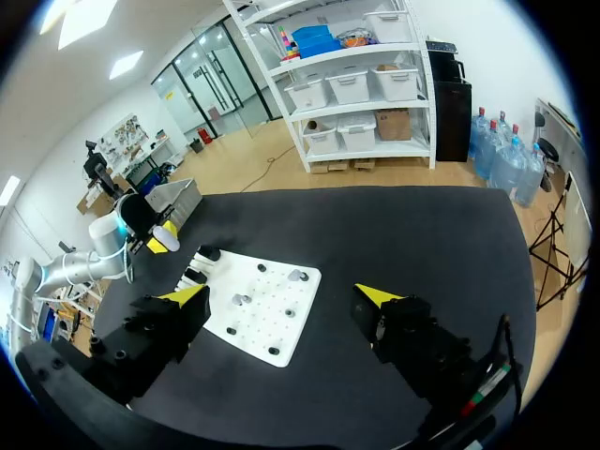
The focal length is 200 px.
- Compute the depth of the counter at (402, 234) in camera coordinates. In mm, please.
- 283 millimeters.
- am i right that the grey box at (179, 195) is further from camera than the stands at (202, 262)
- Yes.
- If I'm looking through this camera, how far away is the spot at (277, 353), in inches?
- 8.7 inches.
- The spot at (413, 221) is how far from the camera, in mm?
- 287 millimeters.
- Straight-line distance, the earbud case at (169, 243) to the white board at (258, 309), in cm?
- 18.2 centimeters.
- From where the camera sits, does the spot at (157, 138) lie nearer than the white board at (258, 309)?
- No.
